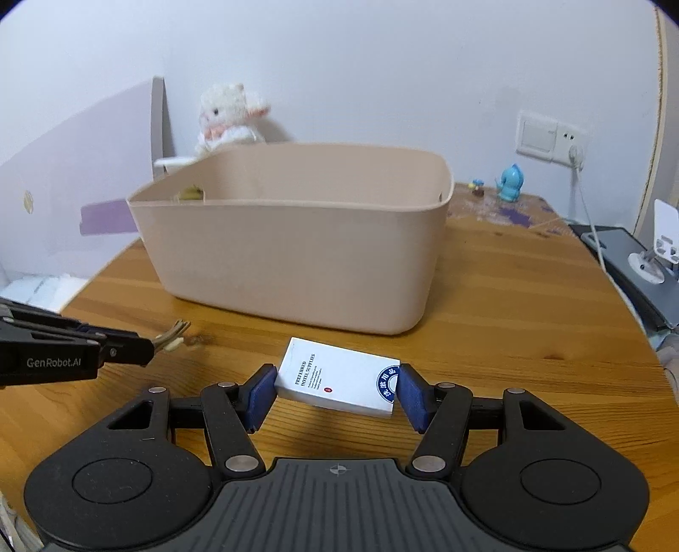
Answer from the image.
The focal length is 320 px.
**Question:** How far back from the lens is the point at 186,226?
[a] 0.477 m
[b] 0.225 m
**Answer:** [b] 0.225 m

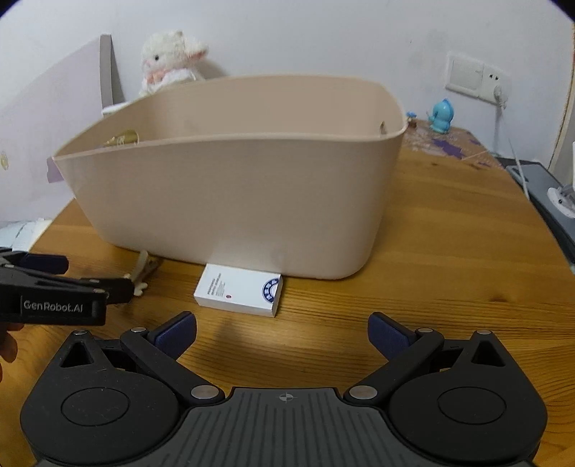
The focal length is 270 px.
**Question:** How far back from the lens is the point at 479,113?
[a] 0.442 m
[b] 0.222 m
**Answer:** [a] 0.442 m

